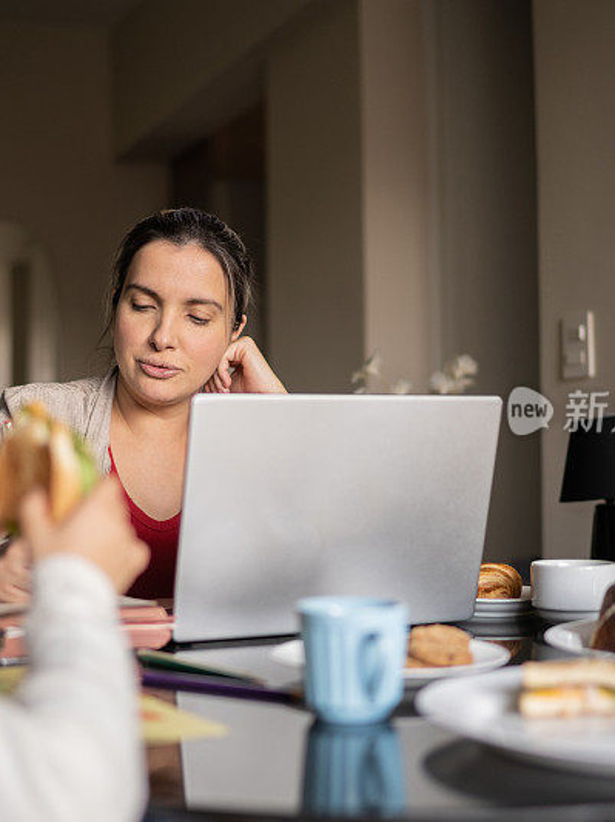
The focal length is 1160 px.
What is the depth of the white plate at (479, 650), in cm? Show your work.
Edge pixels: (269, 656), (511, 656)
True size ~ 21.5 cm
Size in pixels = 511 - 269 = 242 px
Distance = focal length * true size / size in pixels = 1160 * 21.5 / 242 = 103.1 cm
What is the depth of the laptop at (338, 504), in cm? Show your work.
Edge pixels: (180, 519), (487, 519)
True size ~ 30.8 cm
Size in pixels = 487 - 180 = 307 px
Distance = focal length * true size / size in pixels = 1160 * 30.8 / 307 = 116.4 cm
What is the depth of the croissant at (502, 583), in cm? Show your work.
Edge pixels: (477, 582), (523, 582)
True size ~ 5.7 cm
Size in pixels = 523 - 477 = 46 px
Distance = focal length * true size / size in pixels = 1160 * 5.7 / 46 = 143.7 cm
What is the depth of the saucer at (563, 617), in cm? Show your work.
Edge pixels: (536, 614), (597, 616)
True size ~ 6.9 cm
Size in pixels = sqrt((597 - 536)**2 + (616 - 614)**2) = 61 px
Distance = focal length * true size / size in pixels = 1160 * 6.9 / 61 = 131.2 cm
